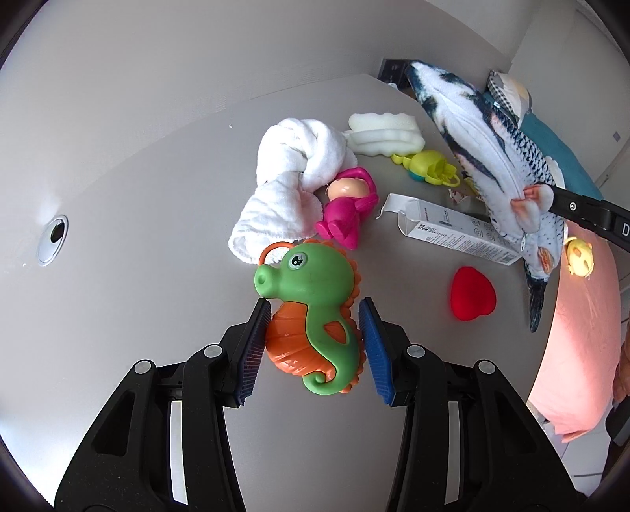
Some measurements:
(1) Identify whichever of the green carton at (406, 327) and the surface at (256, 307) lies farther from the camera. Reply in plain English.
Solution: I don't see any green carton in this image.
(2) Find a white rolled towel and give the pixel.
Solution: (295, 173)
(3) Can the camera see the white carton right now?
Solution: yes
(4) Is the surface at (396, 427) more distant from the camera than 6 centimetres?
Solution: yes
